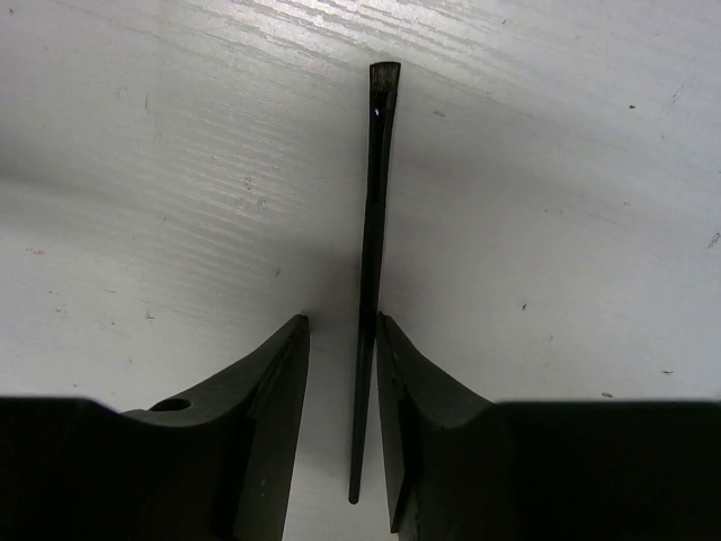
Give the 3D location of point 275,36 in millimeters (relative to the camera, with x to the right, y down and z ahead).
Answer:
(-22, -63, 115)

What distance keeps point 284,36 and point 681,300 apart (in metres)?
0.148

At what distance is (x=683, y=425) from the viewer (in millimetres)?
33

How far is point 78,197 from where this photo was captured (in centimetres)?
13.2

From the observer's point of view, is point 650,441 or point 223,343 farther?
point 223,343

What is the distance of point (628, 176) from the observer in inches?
5.08

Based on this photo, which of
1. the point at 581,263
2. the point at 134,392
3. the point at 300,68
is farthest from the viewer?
the point at 134,392

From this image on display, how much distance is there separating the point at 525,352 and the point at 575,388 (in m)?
0.026

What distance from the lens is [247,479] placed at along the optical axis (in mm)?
72

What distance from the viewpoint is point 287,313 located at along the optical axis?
0.148 meters

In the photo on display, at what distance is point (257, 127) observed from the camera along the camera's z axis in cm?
12.4

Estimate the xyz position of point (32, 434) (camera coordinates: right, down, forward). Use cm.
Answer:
(-2.4, 1.2, 3.2)

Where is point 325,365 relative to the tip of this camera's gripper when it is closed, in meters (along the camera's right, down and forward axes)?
(-0.006, 0.015, 0.007)

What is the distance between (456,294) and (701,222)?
0.078 meters

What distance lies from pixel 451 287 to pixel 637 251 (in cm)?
6.0

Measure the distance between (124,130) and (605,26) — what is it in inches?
5.25

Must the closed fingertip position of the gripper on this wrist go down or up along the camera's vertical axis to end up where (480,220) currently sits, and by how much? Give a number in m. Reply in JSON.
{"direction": "up", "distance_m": 0.034}

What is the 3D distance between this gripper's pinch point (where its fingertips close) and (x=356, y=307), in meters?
0.009

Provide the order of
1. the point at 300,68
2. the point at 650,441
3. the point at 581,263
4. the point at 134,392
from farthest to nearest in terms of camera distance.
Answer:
the point at 134,392 → the point at 581,263 → the point at 300,68 → the point at 650,441

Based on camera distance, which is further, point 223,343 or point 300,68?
point 223,343

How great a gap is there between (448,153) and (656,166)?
61 millimetres

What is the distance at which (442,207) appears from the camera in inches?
5.24

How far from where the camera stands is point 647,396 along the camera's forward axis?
0.162 metres

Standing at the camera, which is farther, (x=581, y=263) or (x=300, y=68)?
(x=581, y=263)

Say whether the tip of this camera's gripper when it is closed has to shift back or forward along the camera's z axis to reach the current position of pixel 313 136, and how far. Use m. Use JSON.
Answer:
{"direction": "back", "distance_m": 0.024}

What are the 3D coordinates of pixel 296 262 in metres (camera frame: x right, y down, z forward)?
(-0.020, -0.005, 0.141)

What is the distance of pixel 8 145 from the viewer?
12.6cm
